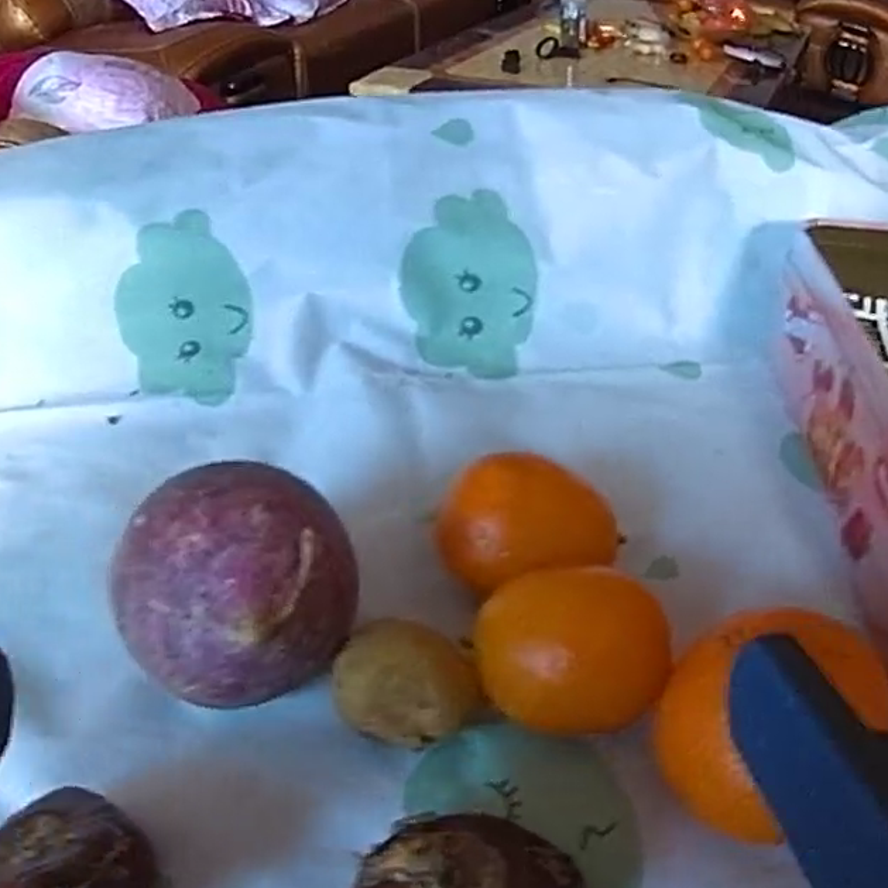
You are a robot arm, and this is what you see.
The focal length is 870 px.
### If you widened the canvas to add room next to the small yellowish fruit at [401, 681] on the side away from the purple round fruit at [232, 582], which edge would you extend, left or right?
right

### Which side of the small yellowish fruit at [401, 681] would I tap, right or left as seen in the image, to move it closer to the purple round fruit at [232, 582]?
right

